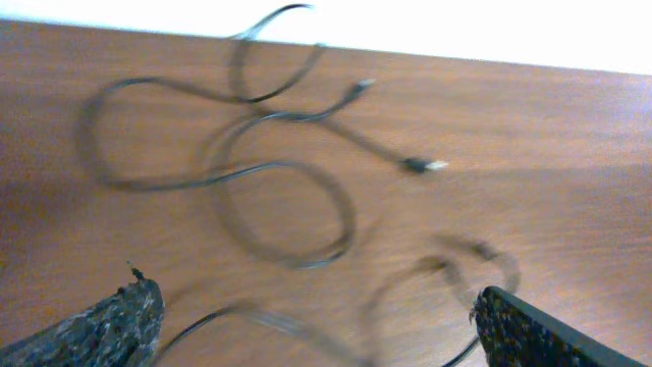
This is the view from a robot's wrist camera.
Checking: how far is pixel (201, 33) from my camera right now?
304 millimeters

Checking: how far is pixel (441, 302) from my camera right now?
257 millimeters

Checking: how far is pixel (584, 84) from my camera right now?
429 millimeters

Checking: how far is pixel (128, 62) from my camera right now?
279 millimeters

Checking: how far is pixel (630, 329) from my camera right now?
287 millimeters

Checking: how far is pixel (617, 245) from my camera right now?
325 millimeters

